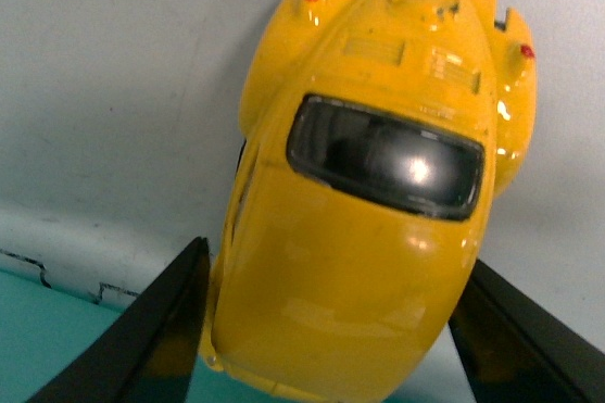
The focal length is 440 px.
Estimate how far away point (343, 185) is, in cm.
6.5
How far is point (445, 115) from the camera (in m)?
0.065
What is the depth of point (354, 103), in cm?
6.5
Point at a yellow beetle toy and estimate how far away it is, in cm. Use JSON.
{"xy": [363, 209], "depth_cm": 6.5}
